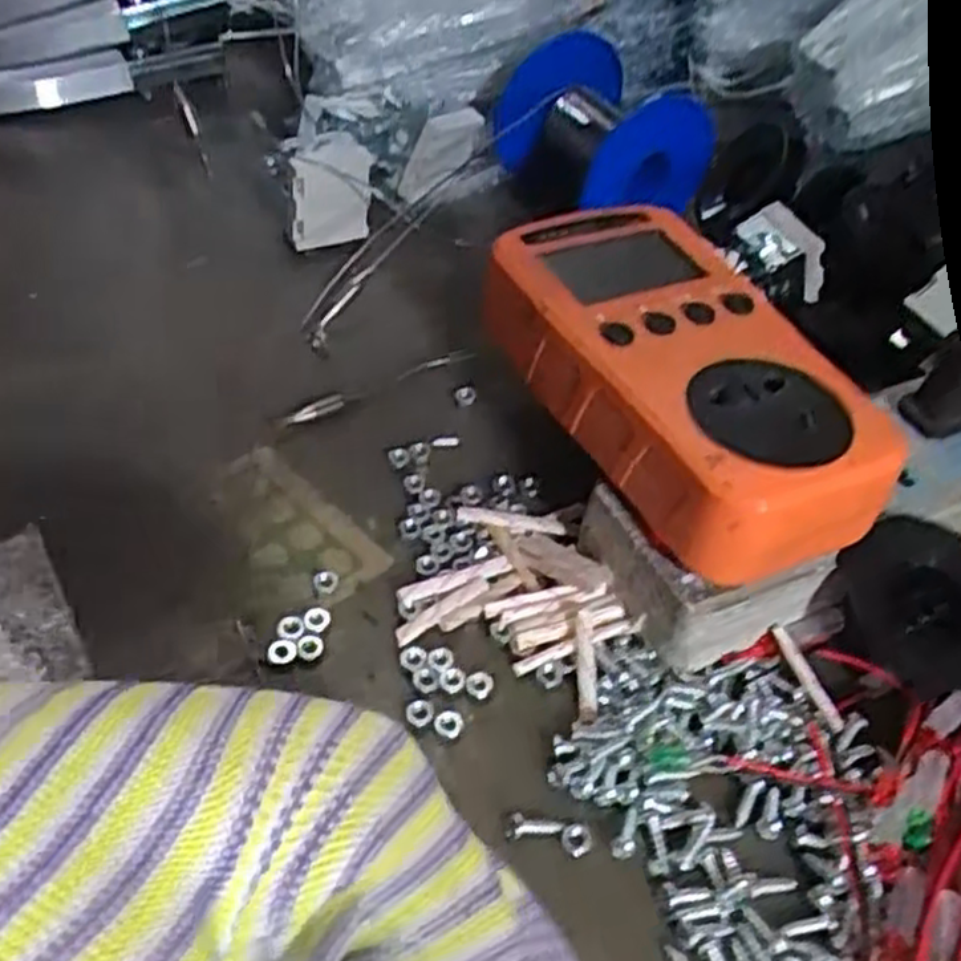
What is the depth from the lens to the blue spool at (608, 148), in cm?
41.9
